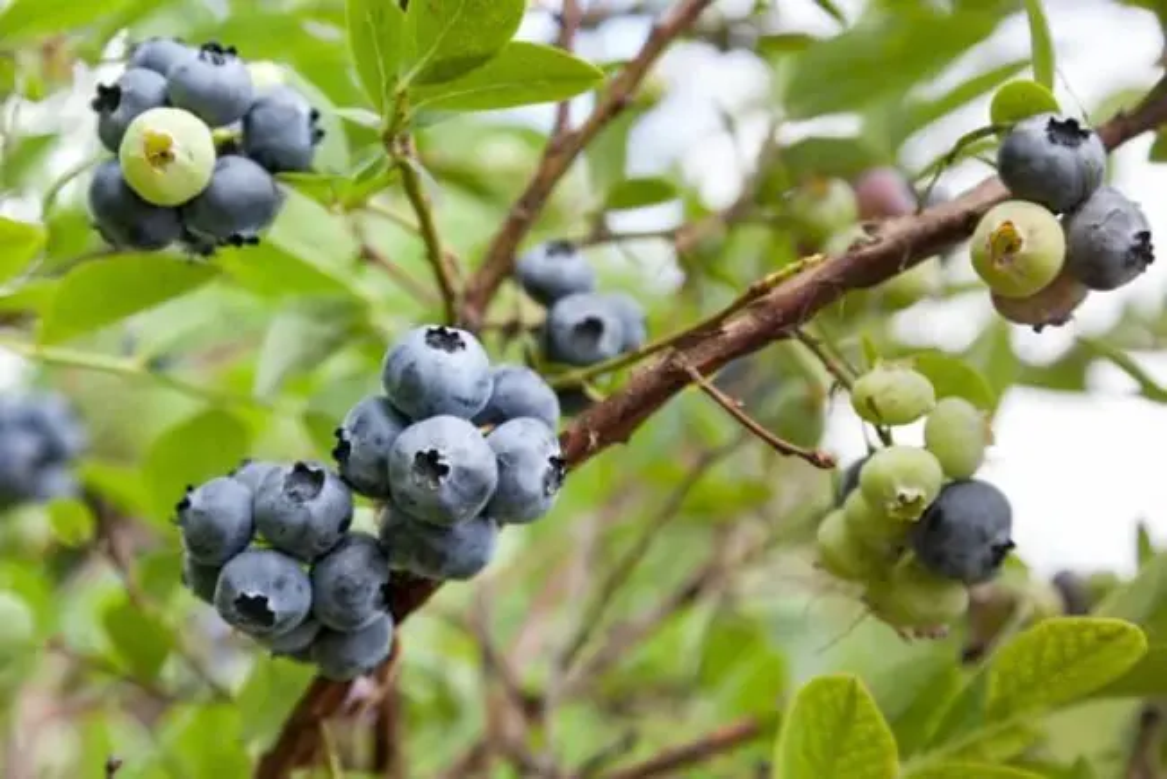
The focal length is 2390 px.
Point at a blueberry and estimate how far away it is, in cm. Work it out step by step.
Location: (438, 546)
Edges: (381, 541), (492, 551)
Size in pixels = sqrt((492 - 381)^2 + (551 - 541)^2) = 111 px
Real size: about 1.6 cm
Distance = focal length * real size / size in pixels = 2390 * 1.6 / 111 = 34.5 cm
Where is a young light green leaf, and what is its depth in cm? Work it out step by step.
Location: (514, 81)
Edges: (413, 99), (598, 69)
Size in pixels = sqrt((598 - 413)^2 + (99 - 69)^2) = 187 px
Real size: about 2.8 cm
Distance = focal length * real size / size in pixels = 2390 * 2.8 / 187 = 35.8 cm
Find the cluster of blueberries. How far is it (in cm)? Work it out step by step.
Location: (422, 494)
Edges: (221, 616), (548, 386)
Size in pixels = sqrt((548 - 221)^2 + (616 - 386)^2) = 400 px
Real size: about 5.6 cm
Distance = focal length * real size / size in pixels = 2390 * 5.6 / 400 = 33.5 cm
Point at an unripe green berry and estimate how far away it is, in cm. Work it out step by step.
Location: (167, 157)
Edges: (164, 108), (171, 205)
Size in pixels = sqrt((171 - 164)^2 + (205 - 108)^2) = 97 px
Real size: about 1.4 cm
Distance = focal length * real size / size in pixels = 2390 * 1.4 / 97 = 34.5 cm
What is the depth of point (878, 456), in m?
0.359
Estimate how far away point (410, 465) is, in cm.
32.6
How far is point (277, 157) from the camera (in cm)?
36.8
